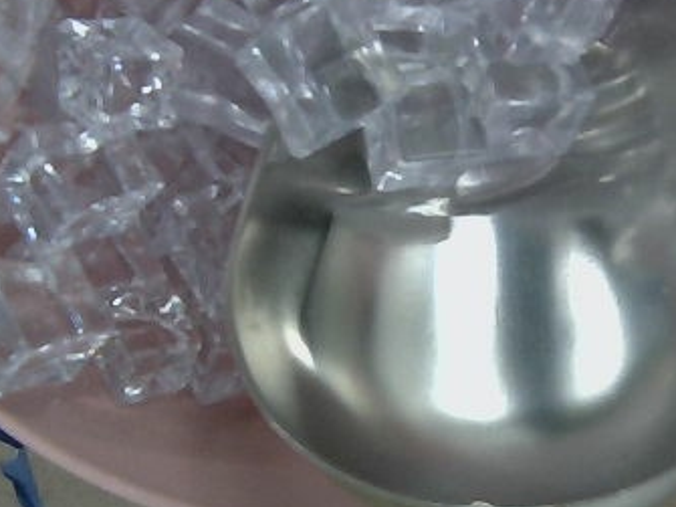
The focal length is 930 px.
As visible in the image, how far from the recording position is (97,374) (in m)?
0.21

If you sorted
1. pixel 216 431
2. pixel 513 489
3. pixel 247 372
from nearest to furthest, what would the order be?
pixel 513 489 < pixel 247 372 < pixel 216 431

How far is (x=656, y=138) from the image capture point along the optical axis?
15.9cm

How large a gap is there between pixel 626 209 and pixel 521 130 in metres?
0.02

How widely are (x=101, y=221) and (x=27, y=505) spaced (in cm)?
13.2

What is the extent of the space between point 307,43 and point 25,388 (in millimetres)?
95

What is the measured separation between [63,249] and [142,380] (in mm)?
34

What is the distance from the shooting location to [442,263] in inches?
6.10

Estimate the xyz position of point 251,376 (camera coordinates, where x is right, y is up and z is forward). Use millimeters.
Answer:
(-15, -21, 160)

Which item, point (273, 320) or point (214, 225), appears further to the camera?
point (214, 225)

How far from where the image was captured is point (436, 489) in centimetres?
13.8

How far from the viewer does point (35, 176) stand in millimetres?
218

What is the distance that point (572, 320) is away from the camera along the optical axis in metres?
0.15

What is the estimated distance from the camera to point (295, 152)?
176mm

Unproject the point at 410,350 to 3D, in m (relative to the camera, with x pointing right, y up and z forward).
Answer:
(0.012, -0.016, 0.152)

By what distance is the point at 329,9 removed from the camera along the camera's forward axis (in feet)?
0.59

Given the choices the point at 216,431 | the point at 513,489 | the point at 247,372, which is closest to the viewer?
the point at 513,489

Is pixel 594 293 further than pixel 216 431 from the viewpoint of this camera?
No

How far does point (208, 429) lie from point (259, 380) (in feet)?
0.19

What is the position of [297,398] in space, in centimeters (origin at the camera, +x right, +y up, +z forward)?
(-0.7, -2.4, 15.6)

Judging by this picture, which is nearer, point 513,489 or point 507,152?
point 513,489

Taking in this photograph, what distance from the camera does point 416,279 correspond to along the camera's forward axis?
0.511ft

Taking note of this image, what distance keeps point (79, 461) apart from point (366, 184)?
8.4 cm
